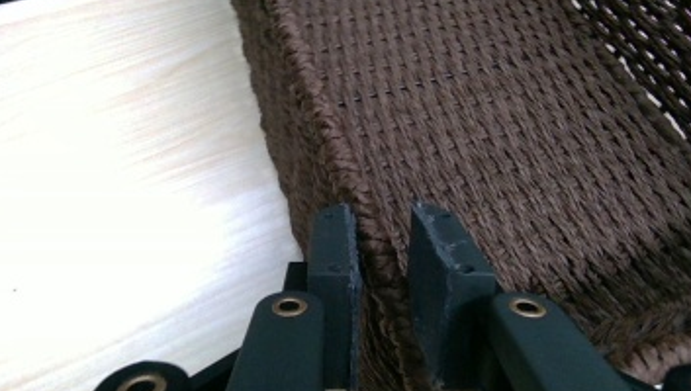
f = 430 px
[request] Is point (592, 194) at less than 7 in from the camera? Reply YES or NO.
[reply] NO
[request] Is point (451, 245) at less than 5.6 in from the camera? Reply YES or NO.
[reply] YES
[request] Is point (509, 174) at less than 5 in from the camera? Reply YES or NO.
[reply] NO
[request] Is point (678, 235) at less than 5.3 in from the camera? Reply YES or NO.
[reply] NO
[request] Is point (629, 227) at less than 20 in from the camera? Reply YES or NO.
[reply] YES
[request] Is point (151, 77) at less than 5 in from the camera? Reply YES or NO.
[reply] NO
